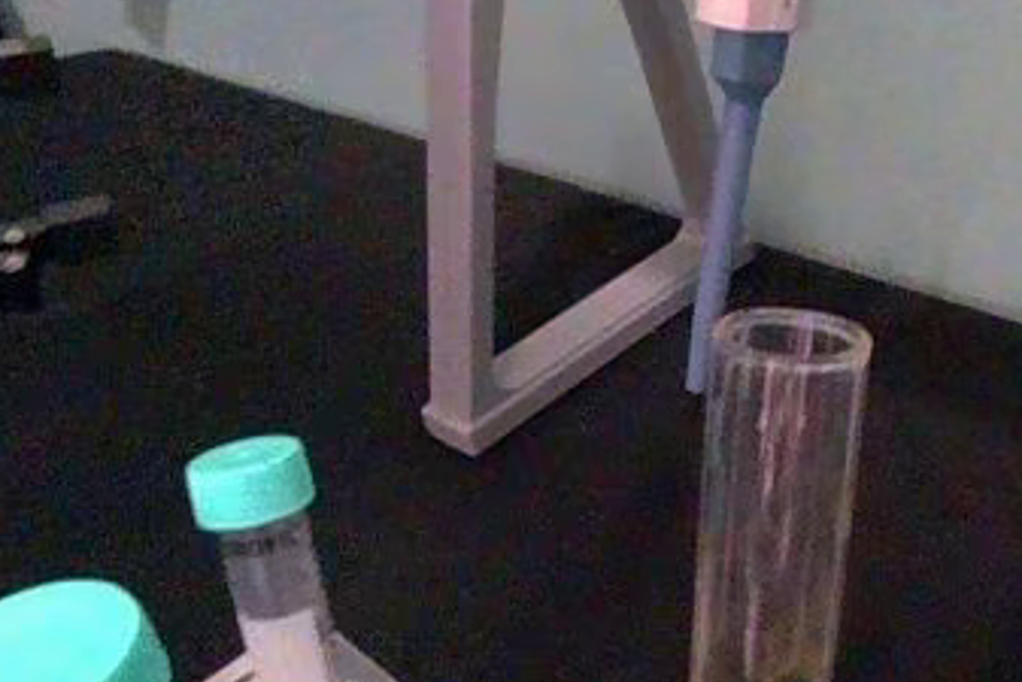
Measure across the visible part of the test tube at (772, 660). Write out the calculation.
Actual span: about 1.6 cm
Endpoints: (694, 653), (832, 666)
Apparent span = sqrt((832 - 694)^2 + (666 - 653)^2) = 139 px
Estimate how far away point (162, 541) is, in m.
0.390
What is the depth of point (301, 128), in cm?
67.0
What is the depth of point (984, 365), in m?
0.435
